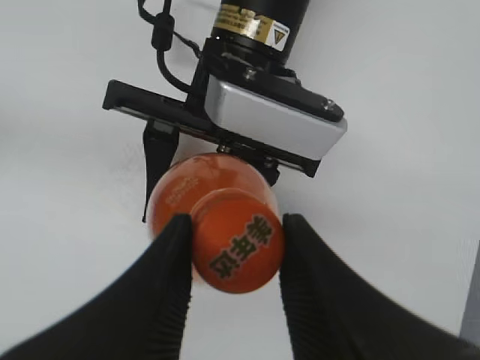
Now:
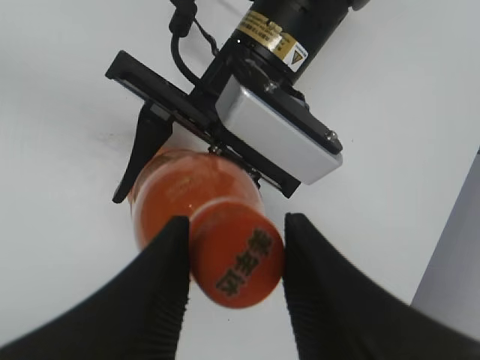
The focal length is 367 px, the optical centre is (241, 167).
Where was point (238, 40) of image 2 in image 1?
[217, 37]
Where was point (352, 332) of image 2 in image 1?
on the gripper
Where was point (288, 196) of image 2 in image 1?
[312, 176]
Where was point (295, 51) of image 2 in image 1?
[275, 30]
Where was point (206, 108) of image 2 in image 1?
[200, 111]
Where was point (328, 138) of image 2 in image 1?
[326, 107]
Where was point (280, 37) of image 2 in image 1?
[255, 22]
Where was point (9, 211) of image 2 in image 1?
[56, 255]
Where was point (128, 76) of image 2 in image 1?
[124, 101]
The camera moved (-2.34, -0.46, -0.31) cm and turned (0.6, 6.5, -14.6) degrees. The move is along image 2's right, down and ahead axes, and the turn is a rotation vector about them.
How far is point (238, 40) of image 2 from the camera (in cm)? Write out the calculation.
In image 1: (217, 37)
Lens distortion: small
Without the rotation = (217, 37) rotated by (-0.6, -6.5, 14.6) degrees = (209, 33)
Parallax in x = 209 - 238 = -29 px
Pixels from centre = 209 - 241 = -32 px
Depth = (focal length × move right - pixels from centre × move ahead) / parallax = (367 × (-2.34) - (-32) × (-0.31)) / (-29) = (-858.78 - 9.92) / (-29) = -868.7 / (-29) = 30.0 cm
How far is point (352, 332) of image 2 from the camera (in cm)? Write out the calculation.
In image 1: it moves with the camera, so can't triangulate
Depth ≈ 6.2 cm
